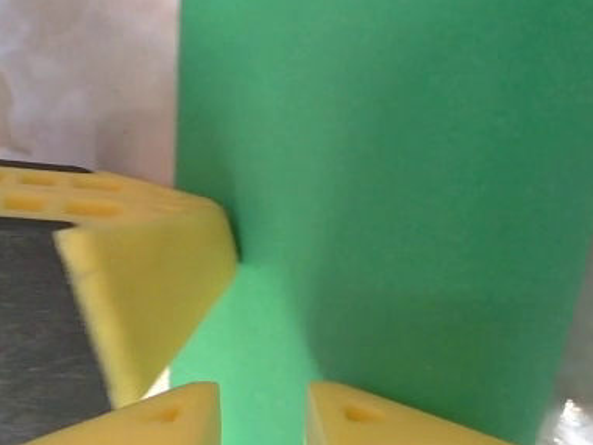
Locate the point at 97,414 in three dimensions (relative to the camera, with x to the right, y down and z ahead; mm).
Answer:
(-29, 28, 90)

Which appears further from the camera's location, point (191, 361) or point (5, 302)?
point (191, 361)

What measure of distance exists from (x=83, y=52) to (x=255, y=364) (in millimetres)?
80

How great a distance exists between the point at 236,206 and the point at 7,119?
85mm

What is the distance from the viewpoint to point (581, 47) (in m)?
0.079

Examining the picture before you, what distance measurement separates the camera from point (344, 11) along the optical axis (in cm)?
9.5

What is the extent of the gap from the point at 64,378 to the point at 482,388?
0.063m

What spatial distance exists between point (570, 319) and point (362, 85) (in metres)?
0.046

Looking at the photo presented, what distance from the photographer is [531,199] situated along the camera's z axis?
88mm

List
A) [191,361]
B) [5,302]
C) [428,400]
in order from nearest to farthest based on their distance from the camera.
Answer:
[5,302] → [428,400] → [191,361]

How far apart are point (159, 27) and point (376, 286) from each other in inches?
2.66

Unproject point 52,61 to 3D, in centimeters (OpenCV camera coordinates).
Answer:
(-6.0, -4.0, 14.5)

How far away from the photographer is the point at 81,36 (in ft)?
0.448

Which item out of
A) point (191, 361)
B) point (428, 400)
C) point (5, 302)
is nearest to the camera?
point (5, 302)

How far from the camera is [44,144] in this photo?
0.156m

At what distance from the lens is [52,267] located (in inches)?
3.37

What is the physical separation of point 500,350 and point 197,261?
5.1 cm

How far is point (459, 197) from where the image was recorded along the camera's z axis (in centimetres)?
9.2

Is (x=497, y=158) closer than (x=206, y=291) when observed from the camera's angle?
Yes

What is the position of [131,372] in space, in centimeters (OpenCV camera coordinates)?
(-2.4, 2.2, 9.0)

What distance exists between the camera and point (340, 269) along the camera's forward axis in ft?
0.353

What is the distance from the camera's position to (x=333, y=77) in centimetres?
9.9

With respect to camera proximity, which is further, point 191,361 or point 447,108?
point 191,361
